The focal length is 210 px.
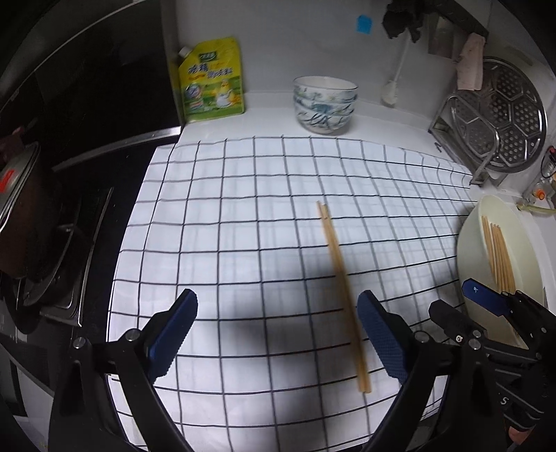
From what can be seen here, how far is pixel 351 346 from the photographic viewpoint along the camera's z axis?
19.1 centimetres

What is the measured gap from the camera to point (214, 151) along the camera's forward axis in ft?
1.03

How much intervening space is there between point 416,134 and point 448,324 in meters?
0.55

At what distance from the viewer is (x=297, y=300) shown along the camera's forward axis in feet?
0.71

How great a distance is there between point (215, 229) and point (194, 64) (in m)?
0.34

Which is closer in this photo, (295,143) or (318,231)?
(318,231)

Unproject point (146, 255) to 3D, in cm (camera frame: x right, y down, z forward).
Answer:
(-15.7, 2.7, 22.0)

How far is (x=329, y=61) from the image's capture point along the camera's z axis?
33.3 cm

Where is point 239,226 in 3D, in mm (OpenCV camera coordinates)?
(-46, -9, 256)

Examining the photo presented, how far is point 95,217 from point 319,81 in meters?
0.48

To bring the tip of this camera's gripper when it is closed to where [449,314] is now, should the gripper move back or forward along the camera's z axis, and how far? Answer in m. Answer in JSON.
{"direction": "back", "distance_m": 0.026}

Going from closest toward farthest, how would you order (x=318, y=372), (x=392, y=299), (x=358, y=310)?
(x=358, y=310) < (x=318, y=372) < (x=392, y=299)

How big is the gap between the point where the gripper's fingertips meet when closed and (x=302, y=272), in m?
0.11

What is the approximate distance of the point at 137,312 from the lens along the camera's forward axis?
0.19 meters

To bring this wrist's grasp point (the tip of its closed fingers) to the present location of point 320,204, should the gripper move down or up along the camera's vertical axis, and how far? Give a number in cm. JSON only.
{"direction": "up", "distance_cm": 7.3}

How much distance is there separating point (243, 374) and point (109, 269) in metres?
0.21

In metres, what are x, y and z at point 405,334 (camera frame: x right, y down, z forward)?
(0.052, 0.041, 0.068)

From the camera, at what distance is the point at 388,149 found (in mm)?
335

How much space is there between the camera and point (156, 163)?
29.2cm

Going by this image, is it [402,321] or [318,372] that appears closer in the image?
[402,321]

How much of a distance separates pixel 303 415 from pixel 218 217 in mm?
248

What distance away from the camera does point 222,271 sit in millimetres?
226

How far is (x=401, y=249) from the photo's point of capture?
0.26 meters

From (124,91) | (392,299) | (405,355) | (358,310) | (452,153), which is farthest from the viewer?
(452,153)

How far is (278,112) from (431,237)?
38.5 cm

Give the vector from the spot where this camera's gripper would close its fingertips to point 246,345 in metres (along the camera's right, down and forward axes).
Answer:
(-0.030, 0.075, 0.057)

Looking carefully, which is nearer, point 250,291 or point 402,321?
point 402,321
